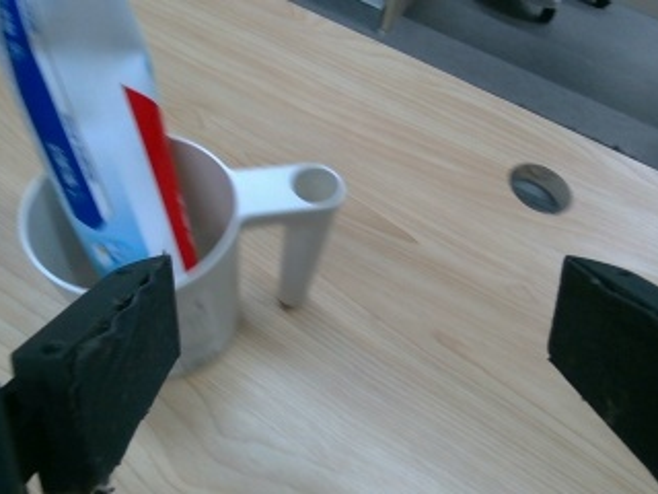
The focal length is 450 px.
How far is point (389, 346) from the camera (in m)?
0.25
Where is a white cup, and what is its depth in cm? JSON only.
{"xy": [288, 194], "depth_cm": 17.1}
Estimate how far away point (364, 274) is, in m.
0.27
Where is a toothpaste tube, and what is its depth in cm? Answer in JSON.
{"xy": [68, 42], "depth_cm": 13.3}
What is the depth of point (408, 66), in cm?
39.8
